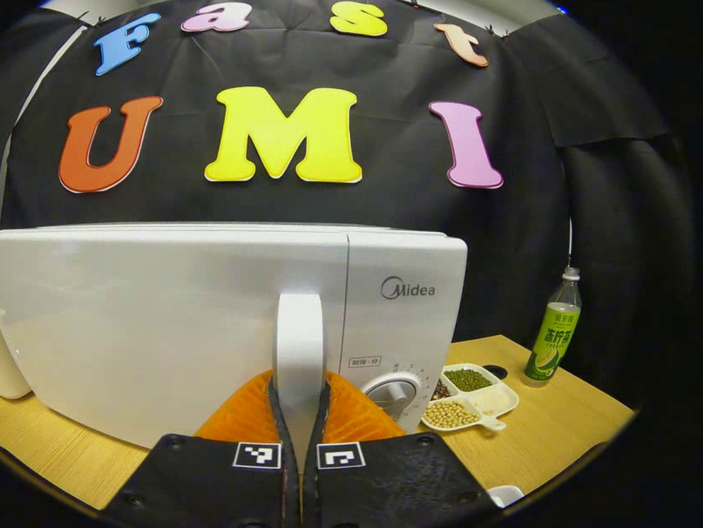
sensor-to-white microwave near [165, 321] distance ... 11.2 centimetres
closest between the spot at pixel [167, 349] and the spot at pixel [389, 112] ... The spot at pixel [167, 349]
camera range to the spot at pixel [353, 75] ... 51.8 centimetres
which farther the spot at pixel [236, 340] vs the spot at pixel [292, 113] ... The spot at pixel [292, 113]
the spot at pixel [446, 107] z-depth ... 56.3 centimetres
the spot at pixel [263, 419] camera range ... 8.8 centimetres
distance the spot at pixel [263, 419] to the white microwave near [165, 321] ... 7.6 centimetres
